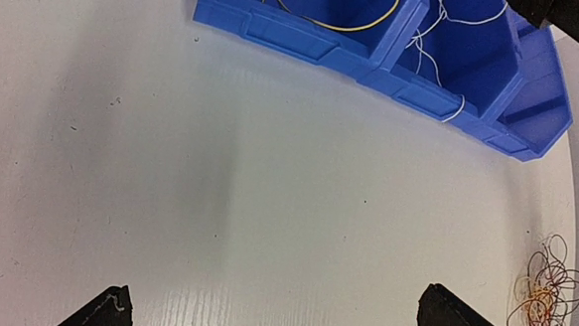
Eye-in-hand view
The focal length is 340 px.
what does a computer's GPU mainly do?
Renders graphics and runs parallel computations
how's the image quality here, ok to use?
It's usable, with adequate light and soft shadows, though the picture is low-res and a bit soft.
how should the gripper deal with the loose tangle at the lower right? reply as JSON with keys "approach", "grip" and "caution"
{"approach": "come down from above over the middle of the tangle", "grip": "close gently around several strands at once", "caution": "lift slowly, since thin strands can slip out or snag"}
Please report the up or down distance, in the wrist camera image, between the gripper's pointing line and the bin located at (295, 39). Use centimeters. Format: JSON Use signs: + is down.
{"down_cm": -4.7}
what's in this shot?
A pale work surface with blue plastic bins holding some yellow and white wires along the top, a tangle of thin multicoloured strands at the lower right, and dark gripper tips at the bottom edge.
